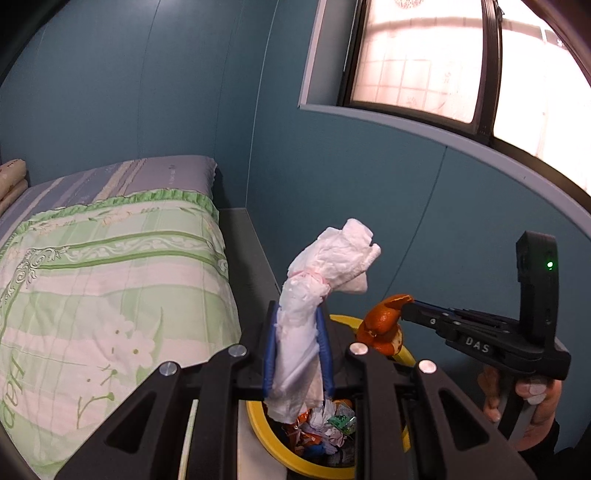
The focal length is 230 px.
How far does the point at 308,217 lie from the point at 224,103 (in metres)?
1.15

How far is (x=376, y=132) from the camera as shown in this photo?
43.5cm

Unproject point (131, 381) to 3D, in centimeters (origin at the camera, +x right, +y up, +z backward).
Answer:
(-23.8, -19.0, -22.3)

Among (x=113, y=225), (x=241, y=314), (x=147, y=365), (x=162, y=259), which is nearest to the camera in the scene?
(x=147, y=365)

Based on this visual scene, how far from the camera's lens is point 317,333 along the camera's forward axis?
98 millimetres

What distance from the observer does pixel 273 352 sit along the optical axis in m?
0.09

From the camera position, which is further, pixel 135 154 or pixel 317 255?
pixel 135 154

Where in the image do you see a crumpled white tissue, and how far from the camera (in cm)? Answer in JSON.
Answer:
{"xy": [325, 273], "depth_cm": 13.0}

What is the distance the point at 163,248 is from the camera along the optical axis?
18.10 inches

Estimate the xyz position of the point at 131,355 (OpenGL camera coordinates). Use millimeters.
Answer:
(-253, -161, -256)

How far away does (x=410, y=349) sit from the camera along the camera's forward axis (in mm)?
402

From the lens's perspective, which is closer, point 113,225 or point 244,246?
point 113,225

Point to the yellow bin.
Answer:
[295,458]

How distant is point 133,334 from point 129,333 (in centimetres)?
1.0

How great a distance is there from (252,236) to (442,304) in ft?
4.30

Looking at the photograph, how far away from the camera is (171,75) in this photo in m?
1.00

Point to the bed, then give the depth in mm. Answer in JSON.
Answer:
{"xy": [110, 266], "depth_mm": 395}

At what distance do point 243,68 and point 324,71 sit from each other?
845mm

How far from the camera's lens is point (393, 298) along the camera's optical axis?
0.21m

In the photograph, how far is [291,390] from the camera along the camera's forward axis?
8.3cm
